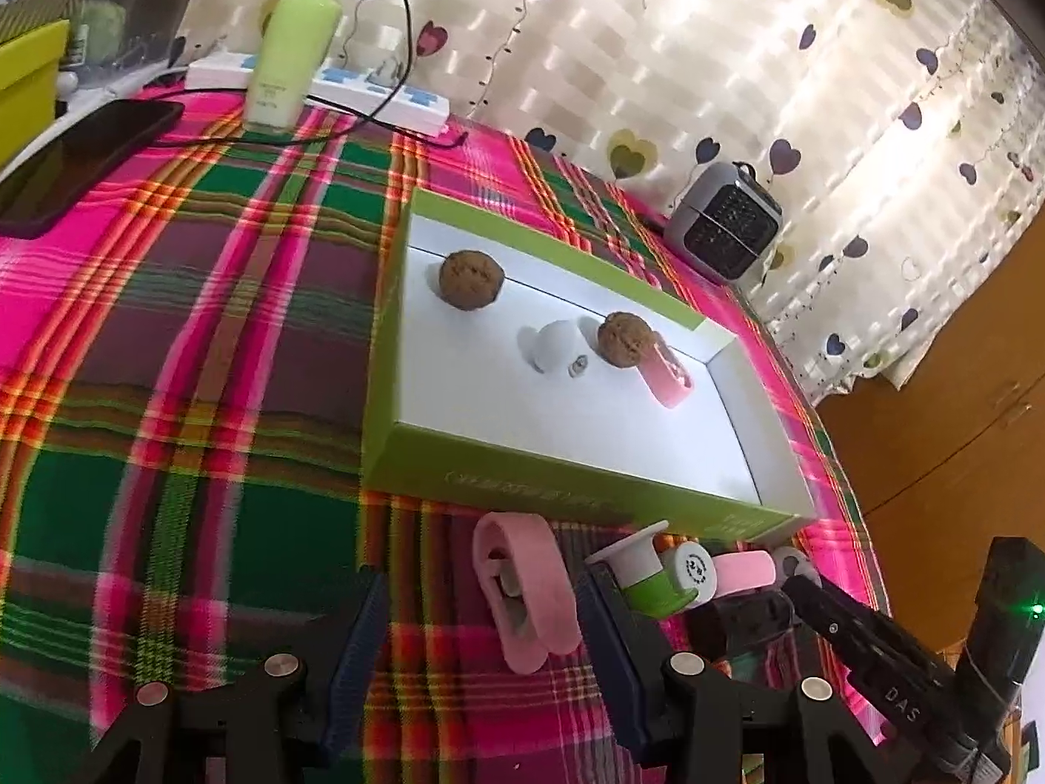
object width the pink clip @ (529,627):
0.026 m
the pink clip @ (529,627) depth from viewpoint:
0.131 m
